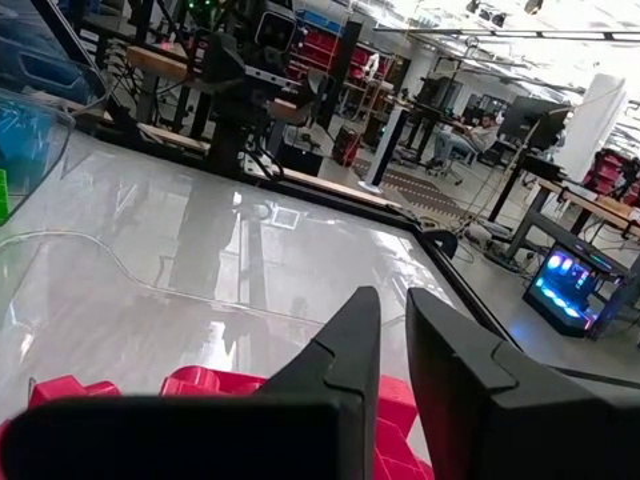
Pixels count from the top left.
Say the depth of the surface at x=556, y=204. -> ~381.6cm
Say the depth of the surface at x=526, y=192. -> ~432.3cm
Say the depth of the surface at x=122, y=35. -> ~270.5cm
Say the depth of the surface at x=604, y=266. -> ~295.4cm
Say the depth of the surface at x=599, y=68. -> ~422.8cm
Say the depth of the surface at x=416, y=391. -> ~9.6cm
